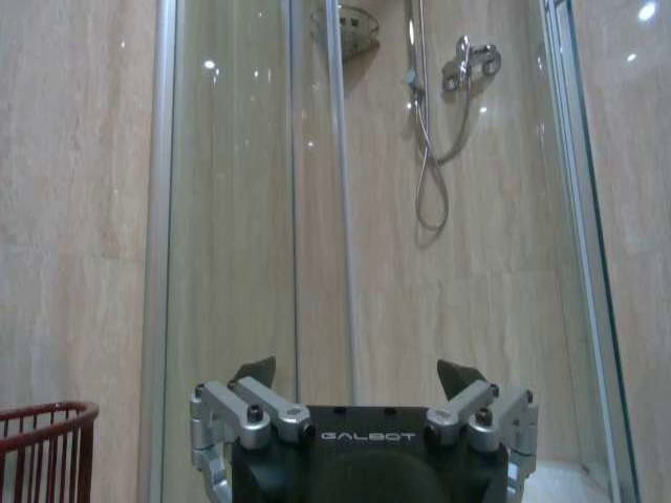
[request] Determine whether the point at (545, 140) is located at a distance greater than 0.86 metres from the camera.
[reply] yes
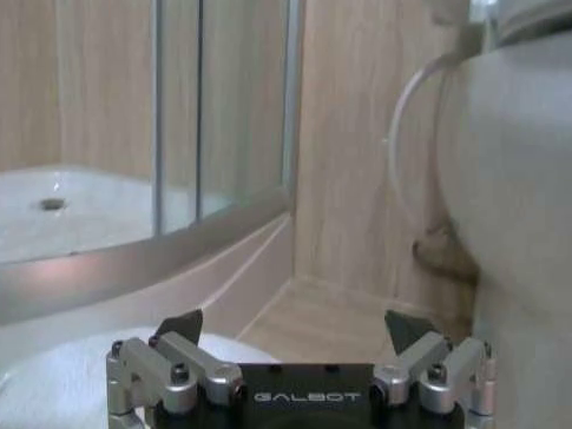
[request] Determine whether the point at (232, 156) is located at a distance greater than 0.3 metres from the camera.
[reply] yes
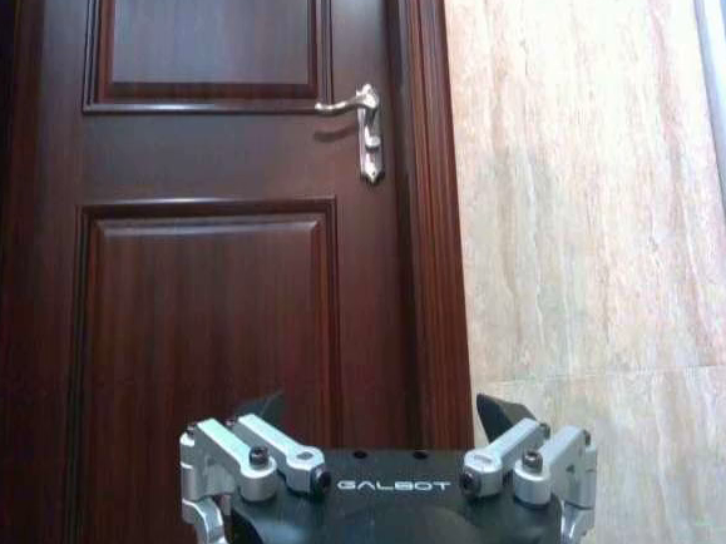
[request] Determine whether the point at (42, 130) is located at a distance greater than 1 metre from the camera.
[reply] no
